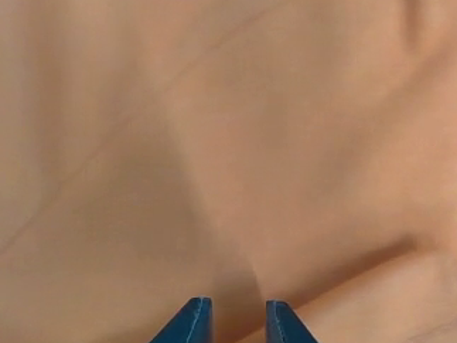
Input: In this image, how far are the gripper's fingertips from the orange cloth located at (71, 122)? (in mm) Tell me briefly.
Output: Something like 72 millimeters.
